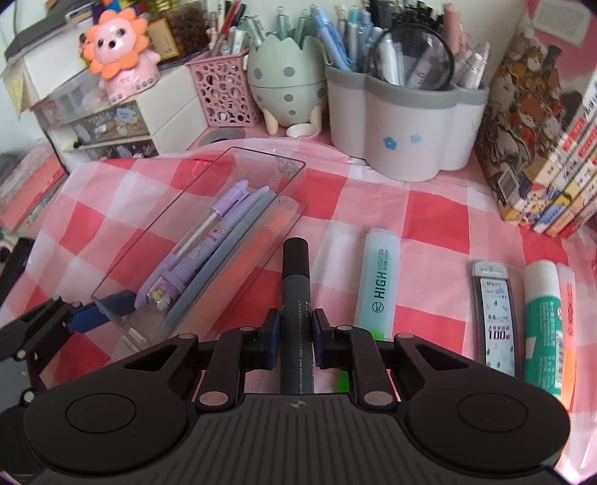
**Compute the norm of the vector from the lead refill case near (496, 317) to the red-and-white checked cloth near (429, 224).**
9 centimetres

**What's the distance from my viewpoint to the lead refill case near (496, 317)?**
15 centimetres

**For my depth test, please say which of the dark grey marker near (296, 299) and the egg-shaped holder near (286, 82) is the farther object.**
the egg-shaped holder

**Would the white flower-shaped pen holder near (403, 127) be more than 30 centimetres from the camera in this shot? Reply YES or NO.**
NO

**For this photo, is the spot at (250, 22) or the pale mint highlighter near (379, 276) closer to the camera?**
the pale mint highlighter near (379, 276)

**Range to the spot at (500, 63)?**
20 centimetres

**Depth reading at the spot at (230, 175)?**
26 centimetres

